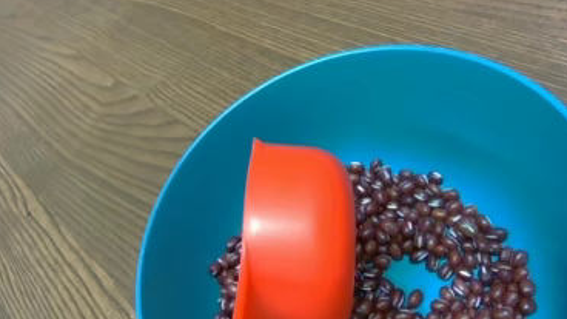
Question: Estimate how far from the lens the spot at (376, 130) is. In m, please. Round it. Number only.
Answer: 0.24

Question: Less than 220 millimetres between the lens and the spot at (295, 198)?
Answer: Yes.

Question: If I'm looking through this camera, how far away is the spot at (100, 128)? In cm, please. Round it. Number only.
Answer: 43

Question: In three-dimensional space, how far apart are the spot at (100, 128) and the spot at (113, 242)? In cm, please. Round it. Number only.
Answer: 12

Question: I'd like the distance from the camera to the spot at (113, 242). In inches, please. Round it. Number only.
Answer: 14

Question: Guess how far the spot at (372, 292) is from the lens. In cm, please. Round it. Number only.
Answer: 22

